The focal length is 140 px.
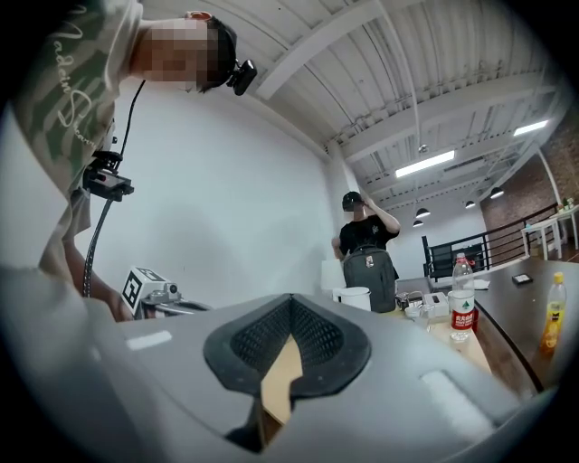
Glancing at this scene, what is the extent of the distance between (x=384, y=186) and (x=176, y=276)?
14.218 feet

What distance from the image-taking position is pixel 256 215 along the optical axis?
2.918ft

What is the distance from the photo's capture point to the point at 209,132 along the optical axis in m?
0.749

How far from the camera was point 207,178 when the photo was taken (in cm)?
69.7

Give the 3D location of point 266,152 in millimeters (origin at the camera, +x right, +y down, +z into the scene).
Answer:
(-237, -677, 1113)

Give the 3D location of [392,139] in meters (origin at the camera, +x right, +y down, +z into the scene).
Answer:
(1.486, -1.322, 1.550)

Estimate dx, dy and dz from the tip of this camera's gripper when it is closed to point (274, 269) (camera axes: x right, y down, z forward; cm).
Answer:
(-11.6, 22.4, 77.9)

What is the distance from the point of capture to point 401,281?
3867 mm

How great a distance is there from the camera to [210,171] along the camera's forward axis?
0.717 meters

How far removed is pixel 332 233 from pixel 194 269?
4.604 feet

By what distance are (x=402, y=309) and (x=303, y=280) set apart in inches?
28.35

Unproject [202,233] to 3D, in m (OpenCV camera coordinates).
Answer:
(-0.465, 0.030, 0.621)

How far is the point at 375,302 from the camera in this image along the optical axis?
67.9cm

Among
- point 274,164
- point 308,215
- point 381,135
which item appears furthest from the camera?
point 381,135

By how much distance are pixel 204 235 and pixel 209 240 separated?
3.3 cm

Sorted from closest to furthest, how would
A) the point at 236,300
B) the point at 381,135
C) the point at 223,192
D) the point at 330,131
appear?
the point at 236,300
the point at 223,192
the point at 381,135
the point at 330,131

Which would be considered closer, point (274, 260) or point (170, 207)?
point (170, 207)

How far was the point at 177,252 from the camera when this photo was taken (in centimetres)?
51.6

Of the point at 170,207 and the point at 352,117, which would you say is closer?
the point at 170,207

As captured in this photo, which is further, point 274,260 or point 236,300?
point 274,260

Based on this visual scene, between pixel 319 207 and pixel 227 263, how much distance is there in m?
1.151

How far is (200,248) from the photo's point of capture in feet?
1.958

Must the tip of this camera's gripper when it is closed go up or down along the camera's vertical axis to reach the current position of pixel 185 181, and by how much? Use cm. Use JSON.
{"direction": "up", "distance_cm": 30.5}

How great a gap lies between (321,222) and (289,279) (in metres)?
0.749

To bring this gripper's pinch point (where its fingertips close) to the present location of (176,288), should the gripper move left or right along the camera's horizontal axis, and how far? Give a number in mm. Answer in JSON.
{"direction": "left", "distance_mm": 223}

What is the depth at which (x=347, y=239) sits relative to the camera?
108.7 cm

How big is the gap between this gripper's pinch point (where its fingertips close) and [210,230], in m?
0.699
